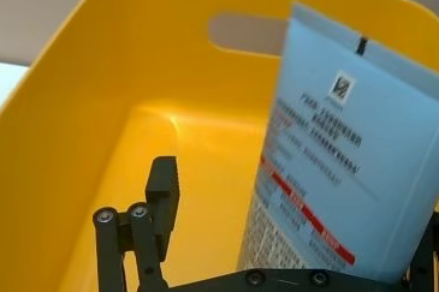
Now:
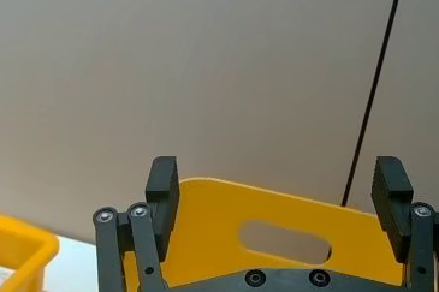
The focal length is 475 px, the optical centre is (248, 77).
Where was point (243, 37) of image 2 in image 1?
out of view
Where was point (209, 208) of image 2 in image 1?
[166, 0]
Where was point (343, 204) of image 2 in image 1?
out of view
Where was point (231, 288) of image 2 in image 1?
on the gripper
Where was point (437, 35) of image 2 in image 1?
out of view
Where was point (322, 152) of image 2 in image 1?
out of view
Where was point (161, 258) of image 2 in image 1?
on the gripper
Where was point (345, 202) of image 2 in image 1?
out of view
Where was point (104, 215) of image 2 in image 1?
on the gripper
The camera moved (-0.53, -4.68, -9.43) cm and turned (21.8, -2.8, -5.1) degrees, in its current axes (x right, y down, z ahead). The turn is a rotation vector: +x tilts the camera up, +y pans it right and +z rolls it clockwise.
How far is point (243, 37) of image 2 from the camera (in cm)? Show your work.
In image 1: out of view, so can't triangulate
Estimated depth ≈ 40.0 cm
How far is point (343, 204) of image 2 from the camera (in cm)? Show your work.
In image 1: out of view, so can't triangulate
Estimated depth ≈ 42.6 cm
